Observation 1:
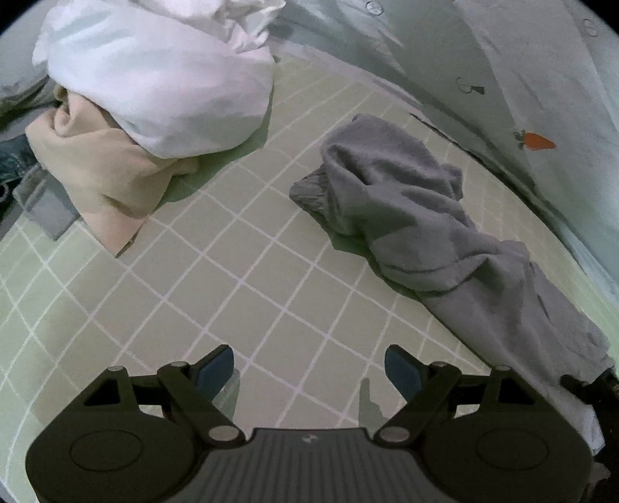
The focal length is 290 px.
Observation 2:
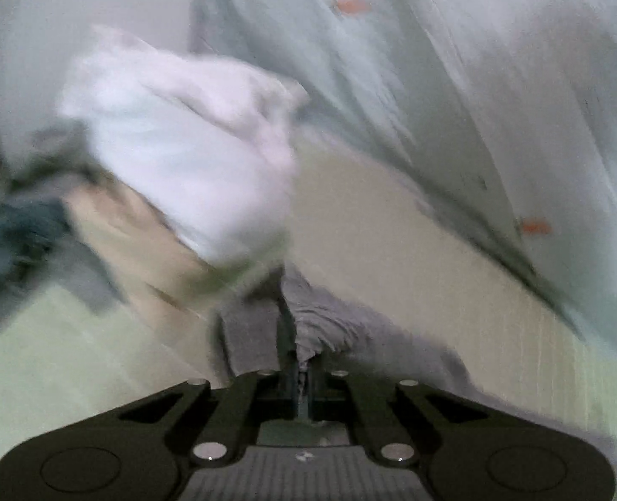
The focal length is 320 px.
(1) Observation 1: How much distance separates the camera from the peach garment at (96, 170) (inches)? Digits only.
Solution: 6.0
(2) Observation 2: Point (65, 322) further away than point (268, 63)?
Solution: no
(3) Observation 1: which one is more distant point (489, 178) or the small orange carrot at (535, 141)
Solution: point (489, 178)
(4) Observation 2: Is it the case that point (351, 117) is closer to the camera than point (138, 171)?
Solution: no
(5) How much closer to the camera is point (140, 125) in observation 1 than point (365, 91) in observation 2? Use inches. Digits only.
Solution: 12.8
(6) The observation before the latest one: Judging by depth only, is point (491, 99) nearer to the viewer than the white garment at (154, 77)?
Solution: no
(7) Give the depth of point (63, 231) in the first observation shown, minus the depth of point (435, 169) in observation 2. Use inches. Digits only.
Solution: -12.5
